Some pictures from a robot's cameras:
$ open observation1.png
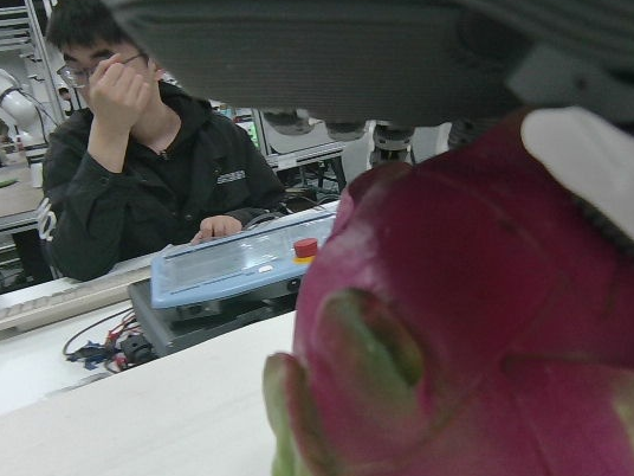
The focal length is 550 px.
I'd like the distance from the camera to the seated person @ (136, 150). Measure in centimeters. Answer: 98.3 cm
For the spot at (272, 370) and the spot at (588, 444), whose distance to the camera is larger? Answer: The spot at (272, 370)
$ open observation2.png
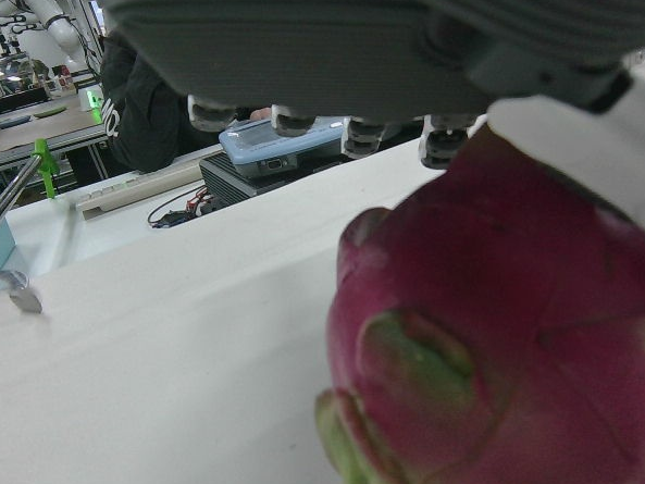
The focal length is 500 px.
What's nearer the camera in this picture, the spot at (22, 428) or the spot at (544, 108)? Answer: The spot at (544, 108)
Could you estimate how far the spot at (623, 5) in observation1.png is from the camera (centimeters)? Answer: 6.1 cm
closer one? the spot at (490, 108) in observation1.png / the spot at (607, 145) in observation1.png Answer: The spot at (607, 145) in observation1.png
